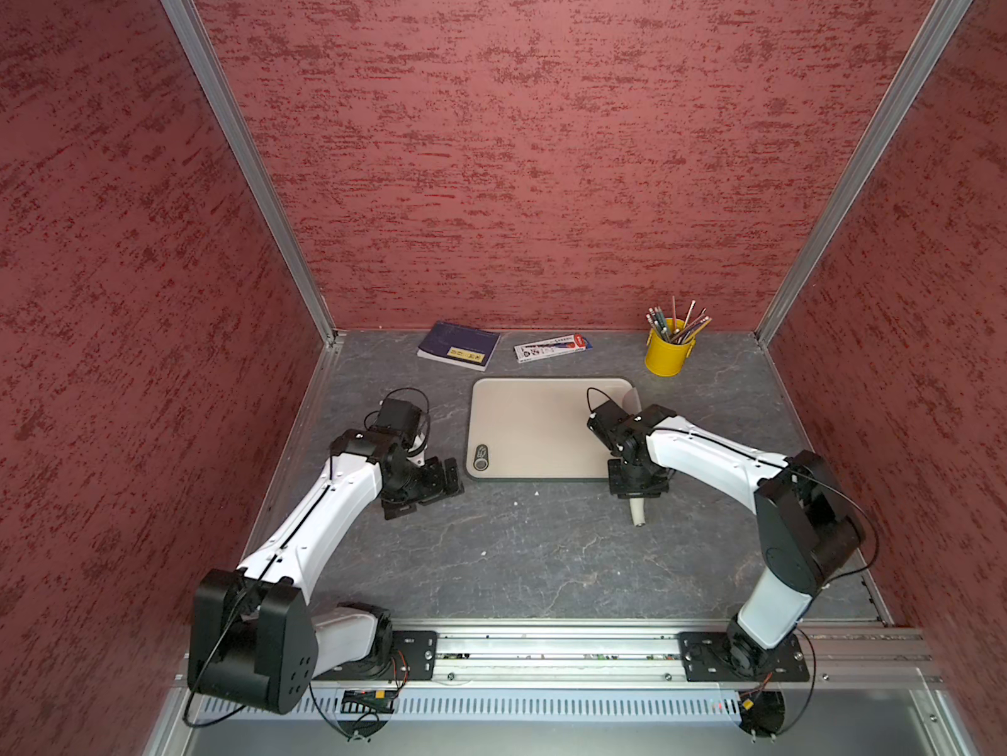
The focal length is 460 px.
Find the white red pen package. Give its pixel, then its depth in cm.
(525, 352), 117.4 cm
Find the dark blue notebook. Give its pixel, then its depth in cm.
(461, 346), 118.5 cm
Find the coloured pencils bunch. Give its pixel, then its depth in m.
(675, 327), 1.115 m
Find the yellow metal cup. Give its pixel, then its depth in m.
(660, 358), 1.121 m
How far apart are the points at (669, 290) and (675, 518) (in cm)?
56.8
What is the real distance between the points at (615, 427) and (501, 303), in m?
0.57
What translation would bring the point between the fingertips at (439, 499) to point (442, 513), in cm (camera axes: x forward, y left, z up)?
8.8, 1.1, -5.1
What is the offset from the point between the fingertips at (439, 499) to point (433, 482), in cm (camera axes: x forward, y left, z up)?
-8.8, -0.7, 5.3
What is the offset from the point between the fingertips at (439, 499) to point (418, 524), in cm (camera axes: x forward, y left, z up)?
6.9, 5.4, -6.7
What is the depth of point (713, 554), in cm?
87.6
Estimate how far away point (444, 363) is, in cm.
116.2
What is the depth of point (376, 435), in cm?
60.9
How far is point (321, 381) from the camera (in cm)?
116.2
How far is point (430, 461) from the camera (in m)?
0.76
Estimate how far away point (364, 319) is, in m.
1.25
